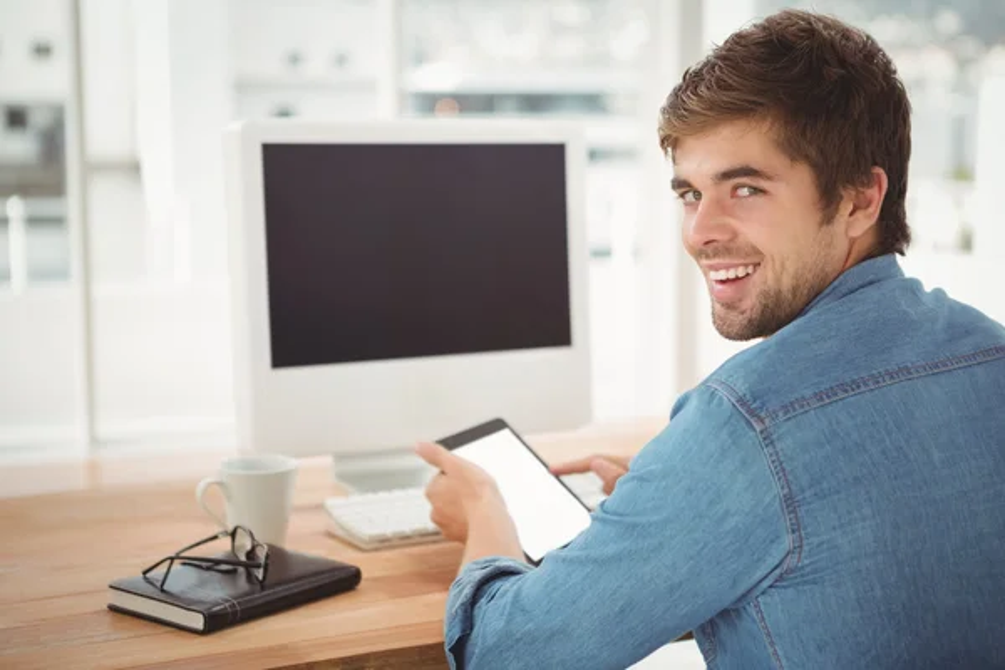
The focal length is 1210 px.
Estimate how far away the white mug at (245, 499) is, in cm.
152.0
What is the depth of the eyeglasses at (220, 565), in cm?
140.3
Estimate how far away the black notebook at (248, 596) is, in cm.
133.7
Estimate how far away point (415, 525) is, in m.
1.638
